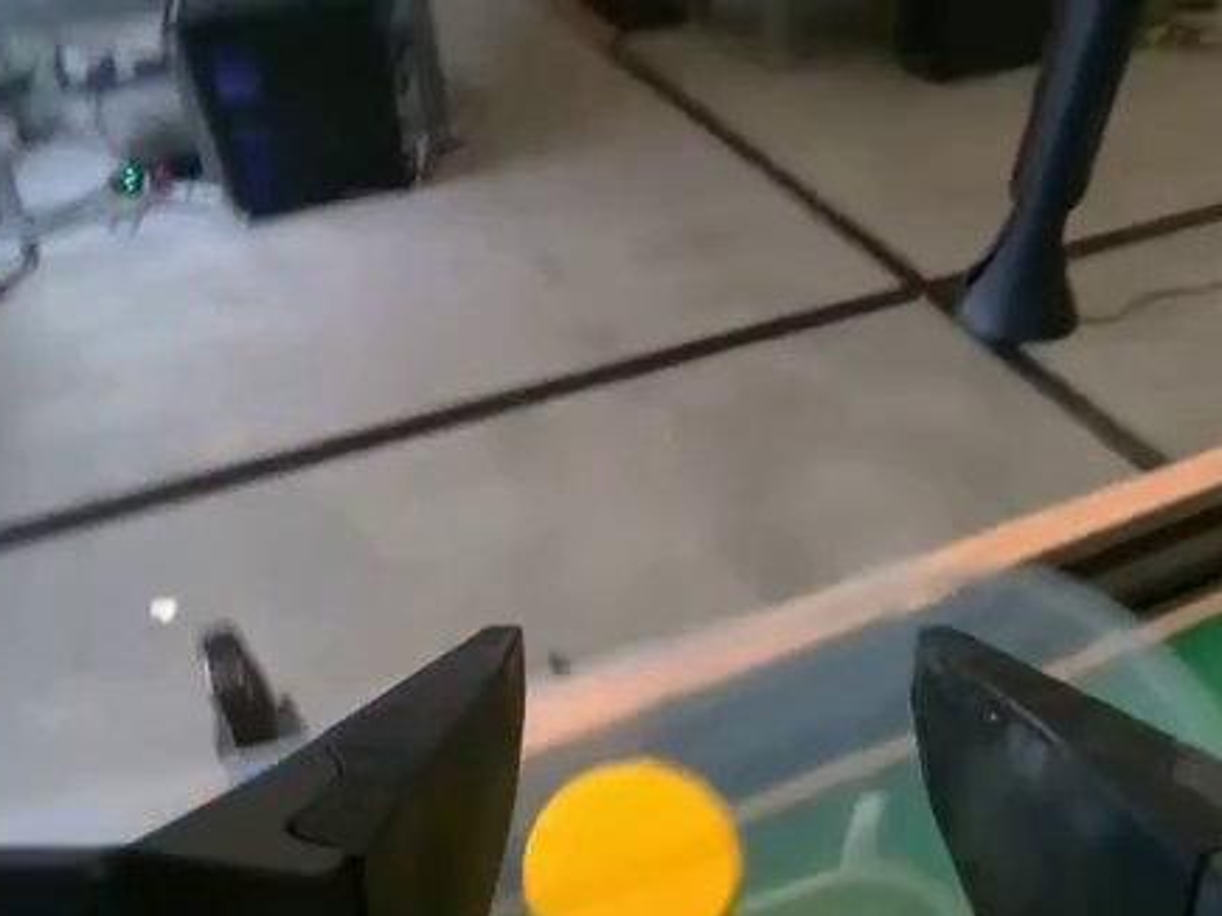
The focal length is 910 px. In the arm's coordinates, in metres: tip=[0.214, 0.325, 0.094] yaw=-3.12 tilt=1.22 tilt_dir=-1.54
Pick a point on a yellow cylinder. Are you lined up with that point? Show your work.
Yellow cylinder: pixel (636, 861)
Going straight down, the gripper lands at: (725, 821)
Offset right in the image ≈ -0.013 m
Offset up in the image ≈ -0.005 m
Image right, in the arm's axes = (cos(yaw), sin(yaw)) = (cos(-3.12), sin(-3.12)) = (-1.000, -0.022)
Image up, in the arm's axes = (-sin(yaw), cos(yaw)) = (0.022, -1.000)
Move = offset right × image right + offset up × image up = -0.013 × (-1.000, -0.022) + (-0.005) × (0.022, -1.000) = (0.013, 0.005) m
Goal = tip + move = (0.214, 0.325) + (0.013, 0.005) = (0.227, 0.330) m
Length of the move = √(0.013² + 0.005²) = 0.014 m
Lined up (within 0.02 m)? 0.014 < 0.02, so yes
